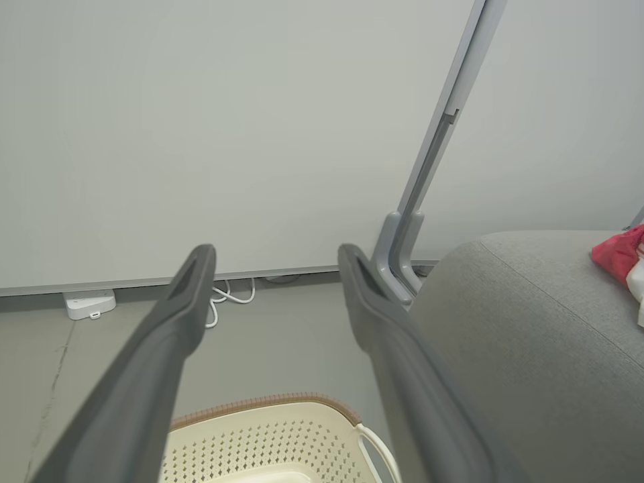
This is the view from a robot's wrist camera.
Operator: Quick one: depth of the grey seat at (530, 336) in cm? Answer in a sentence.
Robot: It's 46.7cm away.
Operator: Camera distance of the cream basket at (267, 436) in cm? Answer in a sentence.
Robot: I'd estimate 46.2cm.
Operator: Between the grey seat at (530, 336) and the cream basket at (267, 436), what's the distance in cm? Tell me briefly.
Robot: Looks like 38.6cm.
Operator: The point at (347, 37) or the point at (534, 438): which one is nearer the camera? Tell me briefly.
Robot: Looks like the point at (534, 438).
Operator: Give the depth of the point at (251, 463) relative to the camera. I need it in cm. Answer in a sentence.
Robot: Its depth is about 47.1cm.
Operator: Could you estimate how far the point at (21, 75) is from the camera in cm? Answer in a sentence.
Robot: The depth is 40.7cm.
